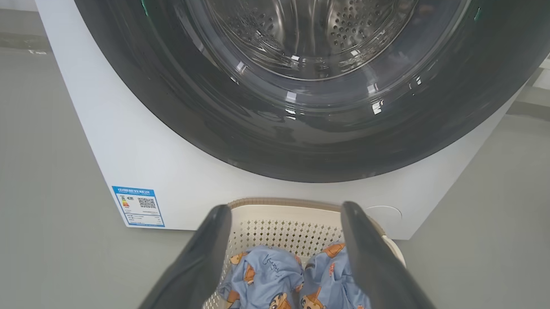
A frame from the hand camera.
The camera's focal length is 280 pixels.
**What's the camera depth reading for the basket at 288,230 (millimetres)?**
511 millimeters

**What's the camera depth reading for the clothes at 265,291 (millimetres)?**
387 millimeters

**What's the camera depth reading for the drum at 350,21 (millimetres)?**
338 millimeters

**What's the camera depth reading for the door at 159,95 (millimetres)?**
318 millimeters

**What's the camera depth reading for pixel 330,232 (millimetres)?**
504 millimeters

